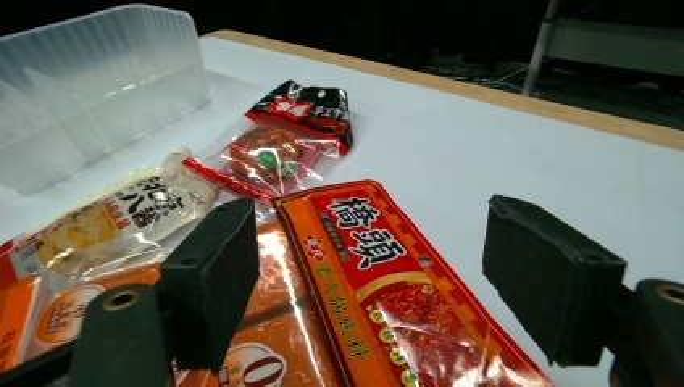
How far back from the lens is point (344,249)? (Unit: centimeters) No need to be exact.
22 centimeters

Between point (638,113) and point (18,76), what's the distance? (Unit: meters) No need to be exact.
2.08 meters

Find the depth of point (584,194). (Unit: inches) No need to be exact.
10 inches

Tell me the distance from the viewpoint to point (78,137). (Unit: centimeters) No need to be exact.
32 centimeters

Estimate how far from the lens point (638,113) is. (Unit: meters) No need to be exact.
1.57 meters

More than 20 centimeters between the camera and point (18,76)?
yes

